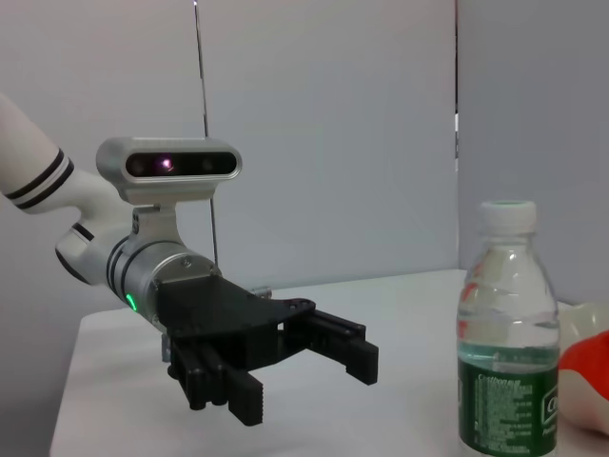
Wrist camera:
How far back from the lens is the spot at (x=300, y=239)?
88.4 cm
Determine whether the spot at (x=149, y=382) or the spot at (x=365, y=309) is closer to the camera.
the spot at (x=149, y=382)
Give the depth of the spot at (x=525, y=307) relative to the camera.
33.4 cm
